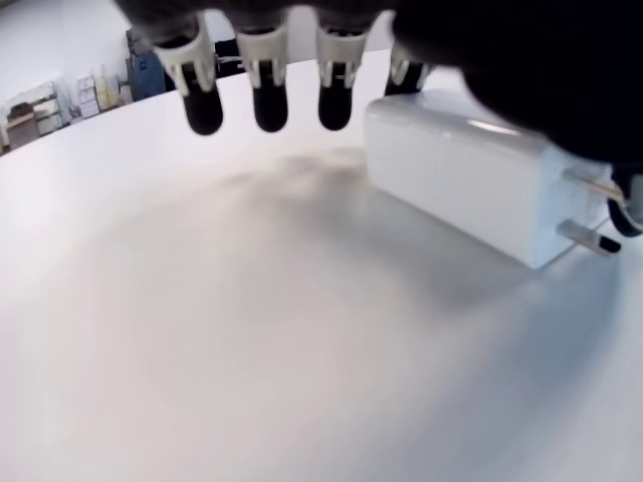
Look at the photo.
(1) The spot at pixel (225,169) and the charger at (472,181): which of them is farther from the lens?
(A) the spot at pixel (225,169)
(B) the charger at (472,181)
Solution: (A)
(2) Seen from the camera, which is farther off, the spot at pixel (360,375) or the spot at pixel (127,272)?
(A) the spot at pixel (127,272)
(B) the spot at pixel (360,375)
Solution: (A)
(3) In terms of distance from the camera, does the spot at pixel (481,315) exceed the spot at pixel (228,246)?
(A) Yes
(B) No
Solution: (B)
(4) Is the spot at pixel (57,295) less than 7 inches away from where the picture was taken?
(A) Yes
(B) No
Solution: (A)
